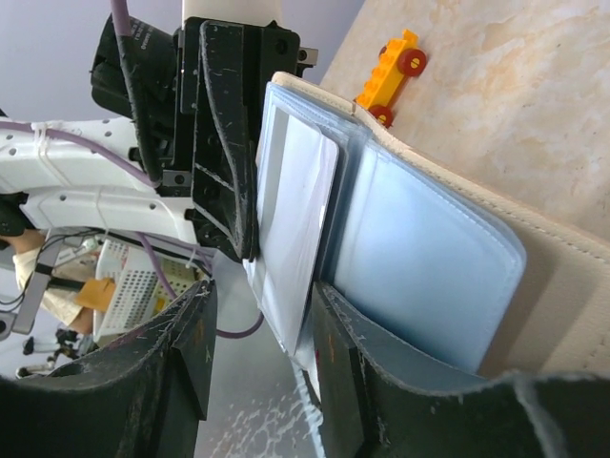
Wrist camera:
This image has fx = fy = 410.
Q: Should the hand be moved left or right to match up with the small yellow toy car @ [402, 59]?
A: right
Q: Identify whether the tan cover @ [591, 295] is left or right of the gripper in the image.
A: right
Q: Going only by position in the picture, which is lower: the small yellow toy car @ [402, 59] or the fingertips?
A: the fingertips
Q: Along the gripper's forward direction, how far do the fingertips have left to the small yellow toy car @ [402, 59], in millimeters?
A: 330 millimeters
